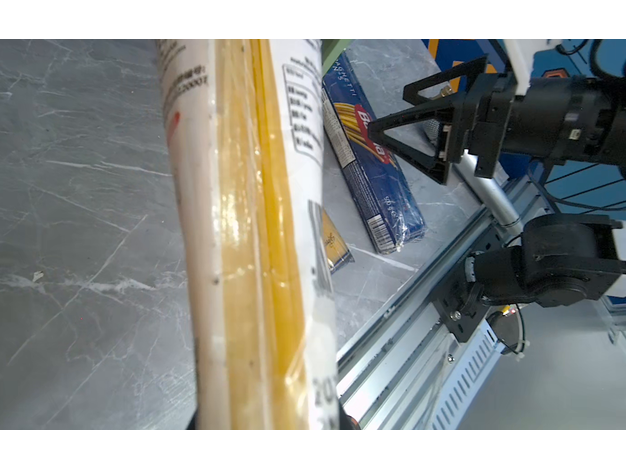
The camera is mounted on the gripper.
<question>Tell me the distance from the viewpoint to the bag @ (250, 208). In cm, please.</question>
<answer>That's 6.6 cm.</answer>
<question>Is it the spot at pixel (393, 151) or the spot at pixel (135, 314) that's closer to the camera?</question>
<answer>The spot at pixel (135, 314) is closer.</answer>
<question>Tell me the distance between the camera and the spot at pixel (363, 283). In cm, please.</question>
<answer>Roughly 38.0 cm from the viewpoint.</answer>
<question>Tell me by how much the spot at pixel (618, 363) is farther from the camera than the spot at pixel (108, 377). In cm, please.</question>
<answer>Something like 41.2 cm.</answer>
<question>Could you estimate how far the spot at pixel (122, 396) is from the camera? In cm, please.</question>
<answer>22.5 cm or so.</answer>
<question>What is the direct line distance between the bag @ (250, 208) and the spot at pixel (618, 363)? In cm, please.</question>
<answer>About 81.0 cm apart.</answer>
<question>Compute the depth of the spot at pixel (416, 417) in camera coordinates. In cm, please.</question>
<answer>About 37.0 cm.</answer>
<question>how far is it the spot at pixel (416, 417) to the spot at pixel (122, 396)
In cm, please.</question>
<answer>I'd say 30.2 cm.</answer>
